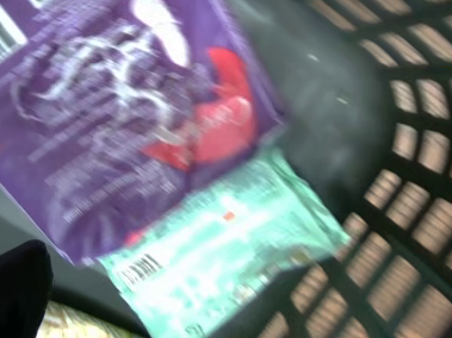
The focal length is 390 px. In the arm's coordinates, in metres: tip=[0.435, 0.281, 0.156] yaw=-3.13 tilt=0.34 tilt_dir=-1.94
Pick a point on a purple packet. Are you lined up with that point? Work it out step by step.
Purple packet: at (87, 75)
Spot straight below the gripper: (223, 179)
Error right in the image ~ -0.052 m
Error up in the image ~ 0.044 m
Image right, in the arm's axes = (cos(yaw), sin(yaw)) = (cos(-3.13), sin(-3.13)) = (-1.000, -0.012)
Image up, in the arm's axes = (-sin(yaw), cos(yaw)) = (0.012, -1.000)
Move = error right * image right + error up * image up = -0.052 * (-1.000, -0.012) + 0.044 * (0.012, -1.000) = (0.053, -0.043) m
Target = tip + move = (0.435, 0.281) + (0.053, -0.043) = (0.488, 0.238) m
Distance to move = sqrt(0.053**2 + (-0.043)**2) = 0.068 m
Lined up (within 0.02 m)? 0.068 >= 0.02, so no
